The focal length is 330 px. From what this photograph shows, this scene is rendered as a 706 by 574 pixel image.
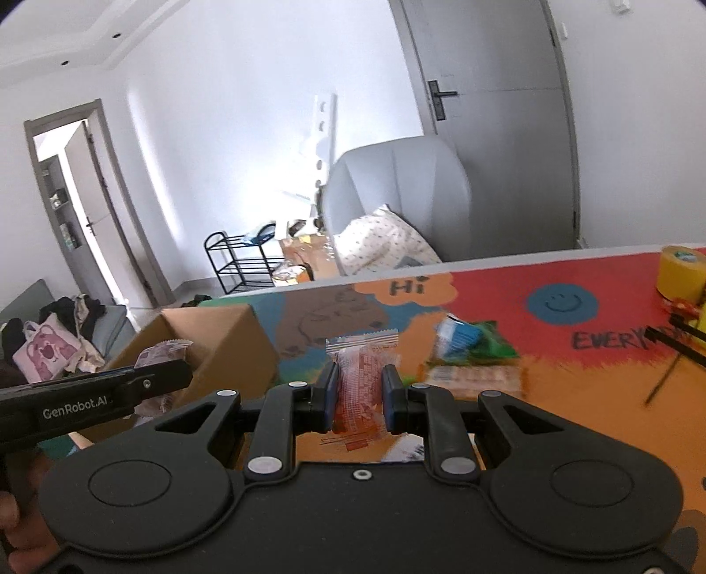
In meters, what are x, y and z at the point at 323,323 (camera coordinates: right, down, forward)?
(-0.054, 0.043, 0.452)

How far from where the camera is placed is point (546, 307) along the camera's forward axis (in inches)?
13.87

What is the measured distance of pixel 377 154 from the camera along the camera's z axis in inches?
39.89

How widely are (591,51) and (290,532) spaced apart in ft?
5.477

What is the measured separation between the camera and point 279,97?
1.734 m

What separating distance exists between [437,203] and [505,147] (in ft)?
3.281

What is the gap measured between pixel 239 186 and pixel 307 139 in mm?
646

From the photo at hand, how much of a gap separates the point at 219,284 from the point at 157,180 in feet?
3.519

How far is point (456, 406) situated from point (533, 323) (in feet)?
0.993

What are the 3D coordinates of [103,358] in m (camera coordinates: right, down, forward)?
(-1.292, 0.332, 1.251)

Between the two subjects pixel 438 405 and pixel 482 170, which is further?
pixel 482 170

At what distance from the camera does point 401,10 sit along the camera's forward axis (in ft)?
4.251

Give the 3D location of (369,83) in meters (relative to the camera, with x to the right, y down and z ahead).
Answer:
(0.039, -1.166, 1.587)

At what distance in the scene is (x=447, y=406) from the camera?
3.36 inches

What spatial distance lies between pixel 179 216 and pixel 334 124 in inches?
61.34

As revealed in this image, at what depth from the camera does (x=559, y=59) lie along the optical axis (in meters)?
1.198

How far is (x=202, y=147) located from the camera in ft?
6.656

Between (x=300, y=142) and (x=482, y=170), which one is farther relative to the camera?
(x=300, y=142)

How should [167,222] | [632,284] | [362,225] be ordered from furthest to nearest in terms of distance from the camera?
[167,222]
[362,225]
[632,284]

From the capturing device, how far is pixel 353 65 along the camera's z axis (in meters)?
1.548

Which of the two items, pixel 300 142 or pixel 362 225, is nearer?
pixel 362 225

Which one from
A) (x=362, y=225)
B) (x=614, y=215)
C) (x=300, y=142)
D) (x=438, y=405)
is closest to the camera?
(x=438, y=405)

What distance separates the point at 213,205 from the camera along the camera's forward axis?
2264 millimetres
